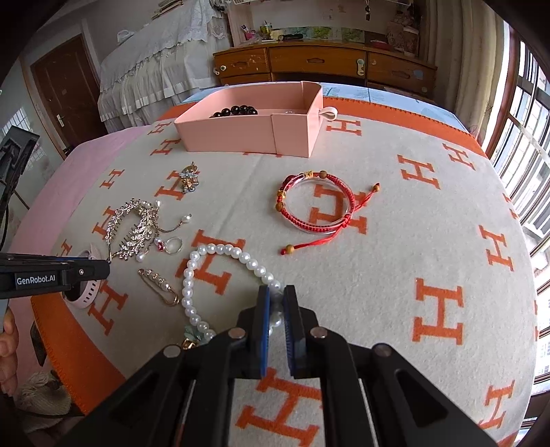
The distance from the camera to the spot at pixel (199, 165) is 0.22 m.
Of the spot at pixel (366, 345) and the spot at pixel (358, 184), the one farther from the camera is the spot at pixel (358, 184).
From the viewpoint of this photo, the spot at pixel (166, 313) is 0.13 m away.
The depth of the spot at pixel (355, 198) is 0.17 m.
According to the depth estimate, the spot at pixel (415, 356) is 0.09 m from the camera.
